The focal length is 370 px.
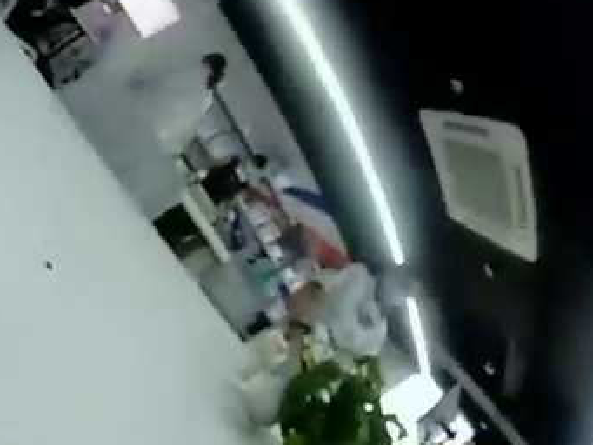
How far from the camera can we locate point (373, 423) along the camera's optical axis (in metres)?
0.58

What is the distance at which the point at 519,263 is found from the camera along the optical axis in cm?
272.3

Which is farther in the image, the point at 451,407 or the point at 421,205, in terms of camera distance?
the point at 421,205

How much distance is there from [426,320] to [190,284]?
4.50 metres

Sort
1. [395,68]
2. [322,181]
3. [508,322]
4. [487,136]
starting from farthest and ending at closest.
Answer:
[322,181] → [508,322] → [395,68] → [487,136]

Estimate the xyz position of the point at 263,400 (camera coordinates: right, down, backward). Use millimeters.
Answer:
(-63, 387, -738)

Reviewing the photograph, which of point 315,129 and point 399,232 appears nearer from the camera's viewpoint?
point 399,232

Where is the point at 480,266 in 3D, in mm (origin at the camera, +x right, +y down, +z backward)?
(1818, 354, -3273)

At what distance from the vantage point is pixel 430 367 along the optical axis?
5.16m

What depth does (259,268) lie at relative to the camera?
448.7 centimetres

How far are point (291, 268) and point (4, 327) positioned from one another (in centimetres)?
468.7

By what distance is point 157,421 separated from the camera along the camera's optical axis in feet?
1.11

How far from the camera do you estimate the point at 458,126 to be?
225.6 cm

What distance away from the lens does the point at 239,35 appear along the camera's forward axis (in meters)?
4.52

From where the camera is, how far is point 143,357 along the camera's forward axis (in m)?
0.41

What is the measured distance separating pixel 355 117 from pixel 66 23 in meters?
2.78

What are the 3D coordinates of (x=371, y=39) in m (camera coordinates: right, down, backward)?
(0.673, -1.525, -2.765)

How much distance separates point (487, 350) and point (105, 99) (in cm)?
435.2

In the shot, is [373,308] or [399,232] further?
[399,232]

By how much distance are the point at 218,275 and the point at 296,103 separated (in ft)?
10.14

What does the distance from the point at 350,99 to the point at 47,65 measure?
109.14 inches

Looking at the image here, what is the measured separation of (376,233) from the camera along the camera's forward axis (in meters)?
5.39

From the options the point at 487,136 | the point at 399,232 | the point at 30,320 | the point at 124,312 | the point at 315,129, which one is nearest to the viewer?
the point at 30,320
